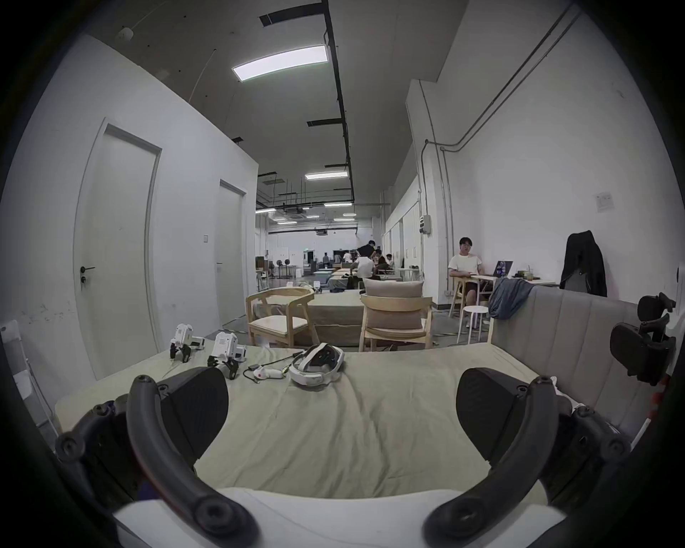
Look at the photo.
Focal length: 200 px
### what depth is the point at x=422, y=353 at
0.98m, roughly.

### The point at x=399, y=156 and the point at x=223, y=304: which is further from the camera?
I think the point at x=399, y=156.

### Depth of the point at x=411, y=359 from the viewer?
0.92m.

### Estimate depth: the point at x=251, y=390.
Close to 0.66m.

